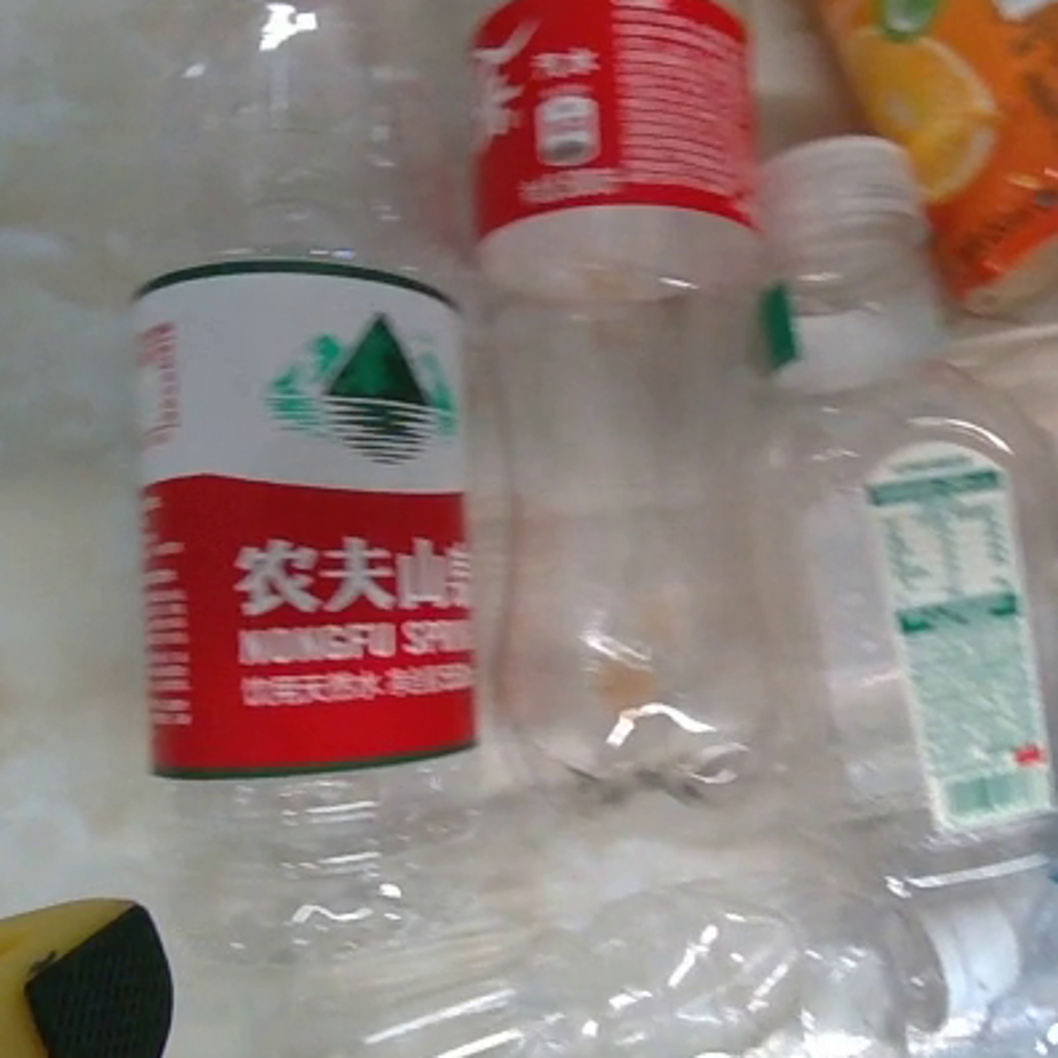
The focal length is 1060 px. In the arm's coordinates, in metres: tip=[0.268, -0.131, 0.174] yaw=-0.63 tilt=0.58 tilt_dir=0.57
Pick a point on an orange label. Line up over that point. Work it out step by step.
Orange label: at (995, 54)
Where the gripper would land: (528, 773)
Error right in the image ≈ 0.089 m
Error up in the image ≈ 0.154 m
Image right, in the arm's axes = (cos(yaw), sin(yaw)) = (cos(-0.63), sin(-0.63)) = (0.808, -0.589)
Image up, in the arm's axes = (-sin(yaw), cos(yaw)) = (0.589, 0.808)
Move = error right * image right + error up * image up = 0.089 * (0.808, -0.589) + 0.154 * (0.589, 0.808) = (0.163, 0.072) m
New position = tip + move = (0.268, -0.131) + (0.163, 0.072) = (0.431, -0.059) m
Distance to move = sqrt(0.163^2 + 0.072^2) = 0.178 m
Lined up before the move (within 0.02 m)? 0.178 >= 0.02, so no
